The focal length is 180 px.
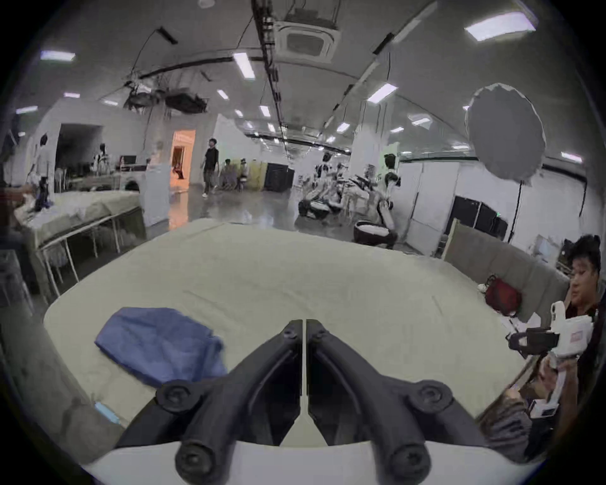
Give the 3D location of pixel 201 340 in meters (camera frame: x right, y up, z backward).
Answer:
(-0.202, -0.194, -0.286)

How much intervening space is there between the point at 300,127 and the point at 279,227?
6.403 m

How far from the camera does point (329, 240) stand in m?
1.162

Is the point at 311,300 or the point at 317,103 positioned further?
the point at 317,103

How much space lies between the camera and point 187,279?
1.538 feet

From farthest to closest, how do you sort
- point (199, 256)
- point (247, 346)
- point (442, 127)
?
1. point (442, 127)
2. point (199, 256)
3. point (247, 346)

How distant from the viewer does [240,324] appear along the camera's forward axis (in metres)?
0.370

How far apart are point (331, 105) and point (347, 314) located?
28.088 feet

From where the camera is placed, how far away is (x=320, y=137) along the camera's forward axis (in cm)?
702.6

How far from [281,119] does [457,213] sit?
25.196ft

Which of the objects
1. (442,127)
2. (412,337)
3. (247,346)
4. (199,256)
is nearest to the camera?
(247,346)

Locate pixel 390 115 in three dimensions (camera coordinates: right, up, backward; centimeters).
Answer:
(307.3, 451.1, -477.3)

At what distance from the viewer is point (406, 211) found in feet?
11.319

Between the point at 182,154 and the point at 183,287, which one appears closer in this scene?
the point at 183,287

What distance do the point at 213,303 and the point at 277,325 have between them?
0.577 feet

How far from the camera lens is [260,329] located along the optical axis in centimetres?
37.2

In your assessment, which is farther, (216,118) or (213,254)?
(216,118)

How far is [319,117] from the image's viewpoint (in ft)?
21.809

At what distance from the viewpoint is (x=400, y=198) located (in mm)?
3677

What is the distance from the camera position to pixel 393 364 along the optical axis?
12.34 inches

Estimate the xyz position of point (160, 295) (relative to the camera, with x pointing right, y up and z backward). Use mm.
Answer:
(-386, -140, -371)

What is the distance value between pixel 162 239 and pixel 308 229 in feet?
8.569

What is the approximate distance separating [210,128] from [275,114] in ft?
9.448
